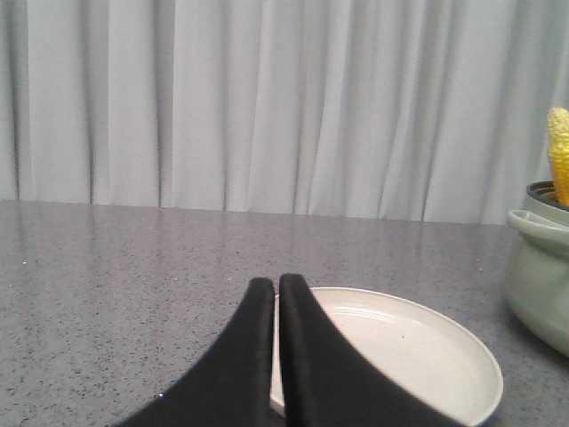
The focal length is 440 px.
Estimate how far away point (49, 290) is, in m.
0.46
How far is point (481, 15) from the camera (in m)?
0.73
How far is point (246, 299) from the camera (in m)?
0.10
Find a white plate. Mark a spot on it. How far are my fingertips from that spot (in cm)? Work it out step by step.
Where the fingertips would meet: at (275, 304), depth ≈ 12.0 cm
White plate: at (418, 346), depth ≈ 37.6 cm
Ahead = object depth - fingertip depth = 37.6 - 12.0 = 25.6 cm
Right of the fingertips ≈ 12.1 cm
Down from the fingertips ≈ 9.9 cm
Distance = √(ahead² + right² + down²) = √(25.6² + 12.1² + 9.9²) = 30.0 cm
